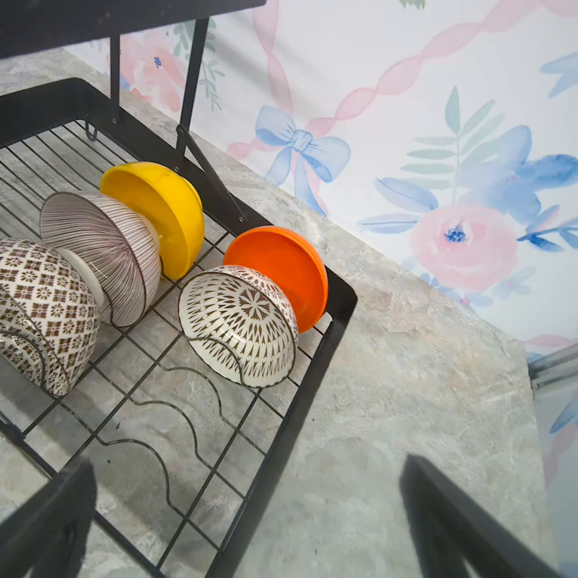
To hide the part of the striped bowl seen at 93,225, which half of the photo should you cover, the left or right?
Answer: left
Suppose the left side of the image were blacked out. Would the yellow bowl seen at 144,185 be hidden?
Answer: yes
